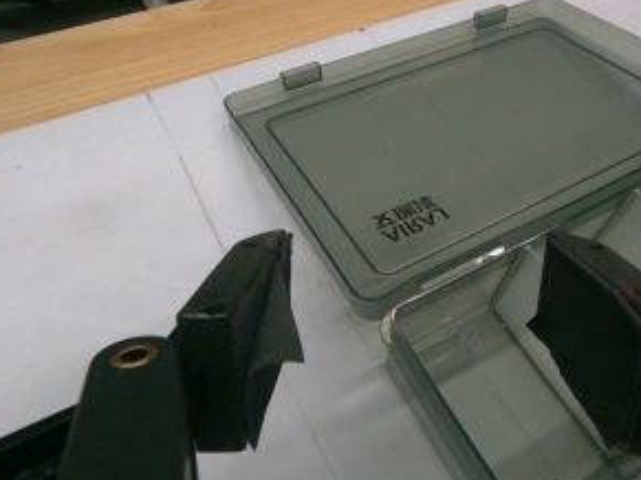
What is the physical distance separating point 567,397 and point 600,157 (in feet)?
0.394

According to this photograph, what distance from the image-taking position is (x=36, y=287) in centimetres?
18.8

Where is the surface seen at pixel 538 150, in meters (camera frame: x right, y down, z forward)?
(0.103, -0.042, 0.217)

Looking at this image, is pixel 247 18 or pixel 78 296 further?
pixel 247 18

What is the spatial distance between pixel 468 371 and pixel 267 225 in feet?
0.317

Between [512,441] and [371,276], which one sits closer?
[512,441]

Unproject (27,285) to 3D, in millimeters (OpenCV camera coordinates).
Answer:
(-107, 17, 188)

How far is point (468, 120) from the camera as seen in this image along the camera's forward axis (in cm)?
22.8

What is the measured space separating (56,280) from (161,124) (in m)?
0.087

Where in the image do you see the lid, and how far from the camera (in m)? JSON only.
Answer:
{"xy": [487, 135], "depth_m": 0.223}

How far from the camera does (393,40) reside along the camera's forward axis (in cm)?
26.7

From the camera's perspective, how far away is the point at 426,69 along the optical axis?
249 millimetres

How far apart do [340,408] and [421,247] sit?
0.070m

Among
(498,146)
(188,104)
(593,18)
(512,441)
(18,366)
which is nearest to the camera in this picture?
(512,441)

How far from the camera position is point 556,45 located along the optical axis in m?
0.259

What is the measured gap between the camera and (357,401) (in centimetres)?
15.8

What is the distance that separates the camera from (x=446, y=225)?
194mm

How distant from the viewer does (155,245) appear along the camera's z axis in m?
0.196
